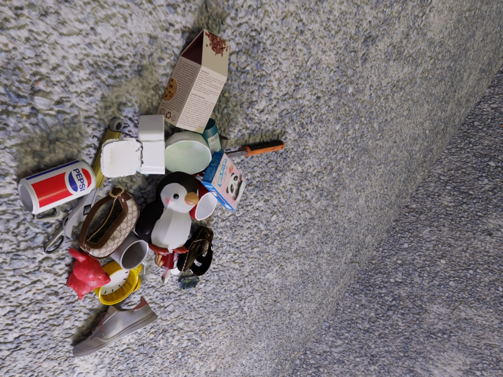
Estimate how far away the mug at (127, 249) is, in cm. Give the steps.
Edges: (144, 240), (121, 267)
Physical size across the view ≈ 8.6 cm
Size in pixels = √((144 − 121)² + (267 − 240)²) = 35 px
Focal length ≈ 480 px
Distance from the camera = focal length × physical size / size in pixels = 480 × 8.6 / 35 = 117.9 cm
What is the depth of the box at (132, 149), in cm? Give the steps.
Edges: (101, 146), (164, 146)
Physical size across the view ≈ 13.1 cm
Size in pixels = 164 − 101 = 63 px
Distance from the camera = focal length × physical size / size in pixels = 480 × 13.1 / 63 = 99.8 cm
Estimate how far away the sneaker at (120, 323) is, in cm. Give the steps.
Edges: (72, 353), (154, 312)
Physical size across the view ≈ 24.0 cm
Size in pixels = √((154 − 72)² + (353 − 312)²) = 92 px
Distance from the camera = focal length × physical size / size in pixels = 480 × 24.0 / 92 = 125.2 cm
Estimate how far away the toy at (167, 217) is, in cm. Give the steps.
Edges: (190, 174), (154, 245)
Physical size across the view ≈ 18.8 cm
Size in pixels = √((190 − 154)² + (245 − 174)²) = 80 px
Distance from the camera = focal length × physical size / size in pixels = 480 × 18.8 / 80 = 112.8 cm
